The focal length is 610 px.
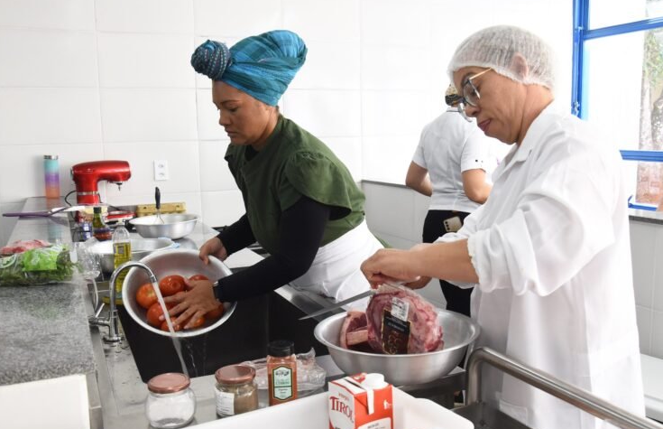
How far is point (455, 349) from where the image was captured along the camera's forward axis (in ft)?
3.40

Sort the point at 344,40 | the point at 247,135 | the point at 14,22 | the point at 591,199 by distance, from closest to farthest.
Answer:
1. the point at 591,199
2. the point at 247,135
3. the point at 14,22
4. the point at 344,40

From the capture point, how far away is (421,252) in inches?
43.0

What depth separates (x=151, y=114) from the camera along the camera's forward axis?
3230 mm

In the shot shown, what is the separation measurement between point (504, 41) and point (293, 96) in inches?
96.3

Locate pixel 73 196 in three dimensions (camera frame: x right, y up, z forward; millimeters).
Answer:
(-1342, 94, 3161)

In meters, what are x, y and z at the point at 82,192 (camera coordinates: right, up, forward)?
(-1.21, 0.10, 2.94)

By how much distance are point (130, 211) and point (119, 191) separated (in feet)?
0.71

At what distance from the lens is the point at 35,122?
300cm

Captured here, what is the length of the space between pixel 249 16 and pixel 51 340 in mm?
2797

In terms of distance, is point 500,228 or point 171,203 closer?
point 500,228

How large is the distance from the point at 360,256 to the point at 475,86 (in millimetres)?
741

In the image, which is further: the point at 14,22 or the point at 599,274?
the point at 14,22

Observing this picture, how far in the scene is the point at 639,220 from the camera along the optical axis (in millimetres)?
2089

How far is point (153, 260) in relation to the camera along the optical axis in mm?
1633

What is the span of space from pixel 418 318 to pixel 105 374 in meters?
0.61

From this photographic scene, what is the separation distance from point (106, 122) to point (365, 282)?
1.93 metres

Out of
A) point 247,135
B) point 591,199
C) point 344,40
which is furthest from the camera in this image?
point 344,40

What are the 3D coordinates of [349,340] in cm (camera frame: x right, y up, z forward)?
(4, -24, 118)

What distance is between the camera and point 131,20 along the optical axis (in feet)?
10.2

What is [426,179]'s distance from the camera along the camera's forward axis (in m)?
3.13

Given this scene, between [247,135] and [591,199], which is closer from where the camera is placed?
[591,199]

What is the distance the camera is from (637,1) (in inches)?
169
